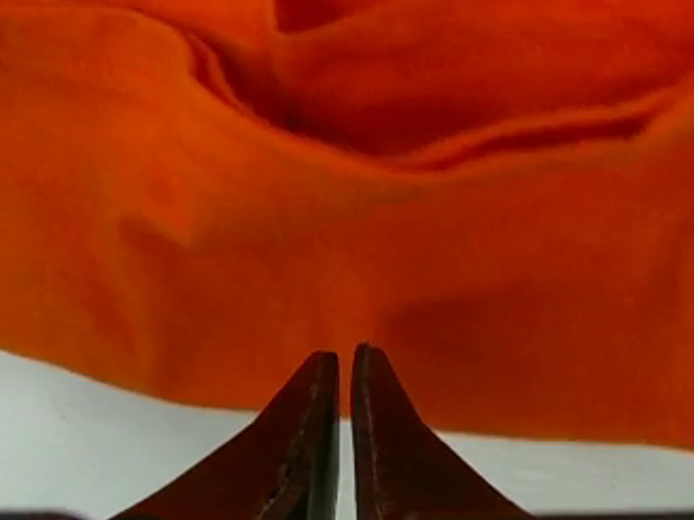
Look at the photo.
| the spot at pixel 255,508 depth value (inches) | 3.2 |
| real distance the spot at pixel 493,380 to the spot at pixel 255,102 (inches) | 2.9 |
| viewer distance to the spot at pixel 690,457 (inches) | 6.9 |
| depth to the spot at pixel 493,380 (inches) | 6.8 |
